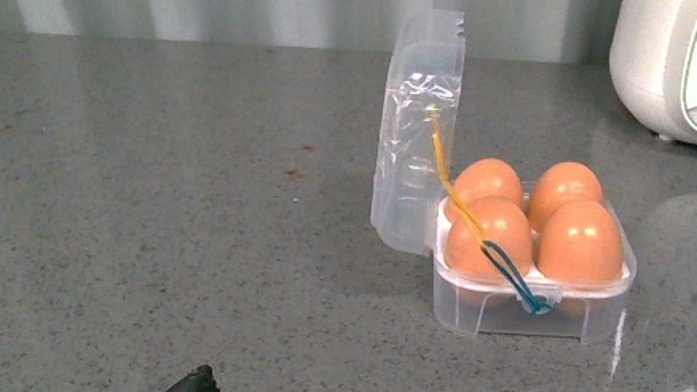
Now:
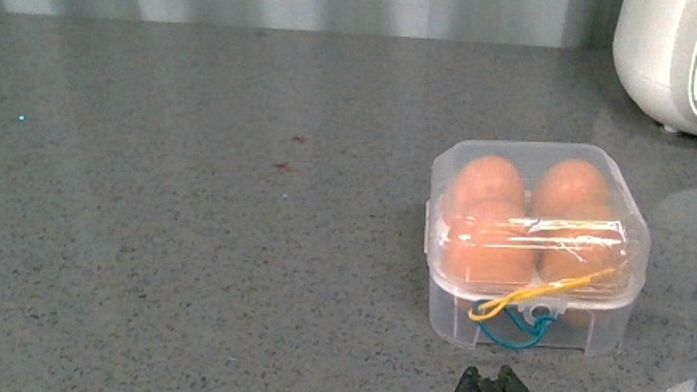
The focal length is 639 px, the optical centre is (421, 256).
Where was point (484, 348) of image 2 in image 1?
[485, 336]
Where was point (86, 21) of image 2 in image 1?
[103, 40]
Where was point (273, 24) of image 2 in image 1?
[282, 42]
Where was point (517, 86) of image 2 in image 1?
[518, 99]
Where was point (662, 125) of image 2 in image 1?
[657, 133]
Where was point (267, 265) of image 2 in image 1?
[279, 262]
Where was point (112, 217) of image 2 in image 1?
[132, 219]
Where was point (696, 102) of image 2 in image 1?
[688, 111]
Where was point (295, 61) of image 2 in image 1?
[304, 76]
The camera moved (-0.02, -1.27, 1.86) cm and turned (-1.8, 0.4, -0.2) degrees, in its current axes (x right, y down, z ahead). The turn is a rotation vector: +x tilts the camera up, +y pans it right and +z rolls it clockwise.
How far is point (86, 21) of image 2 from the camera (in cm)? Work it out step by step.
Same point in image 1: (103, 40)
Lens distortion: small
With the camera's turn undone = (103, 40) rotated by (1.8, -0.4, 0.2) degrees = (95, 15)
Parallax in x = 95 - 86 = 9 px, too small to triangulate
Estimated depth ≈ 71.8 cm
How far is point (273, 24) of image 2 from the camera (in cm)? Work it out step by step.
Same point in image 1: (282, 42)
Lens distortion: small
With the camera's turn undone = (282, 42) rotated by (1.8, -0.4, 0.2) degrees = (277, 19)
Parallax in y = 19 - 24 = -5 px, too small to triangulate
Estimated depth ≈ 71.7 cm
